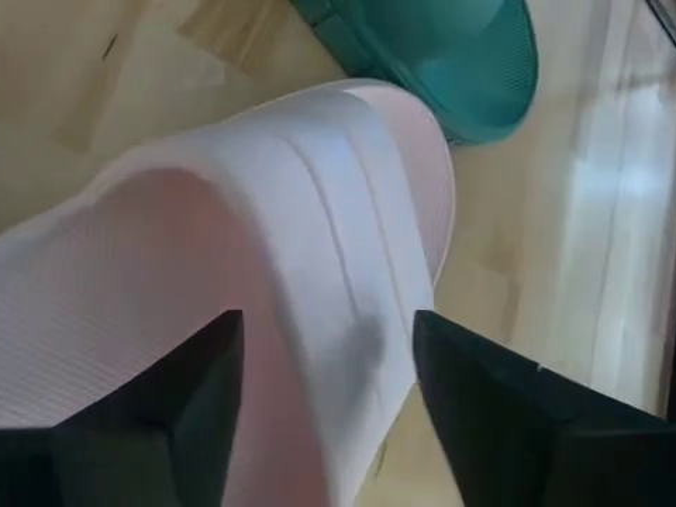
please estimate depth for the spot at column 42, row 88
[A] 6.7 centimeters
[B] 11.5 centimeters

B

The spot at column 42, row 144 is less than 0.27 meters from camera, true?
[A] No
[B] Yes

B

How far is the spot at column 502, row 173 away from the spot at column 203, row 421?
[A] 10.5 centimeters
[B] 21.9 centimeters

B

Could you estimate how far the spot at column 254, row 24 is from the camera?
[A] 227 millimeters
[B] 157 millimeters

B

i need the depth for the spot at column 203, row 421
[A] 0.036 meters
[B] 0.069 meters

B

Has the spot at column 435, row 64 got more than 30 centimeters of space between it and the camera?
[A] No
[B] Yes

A

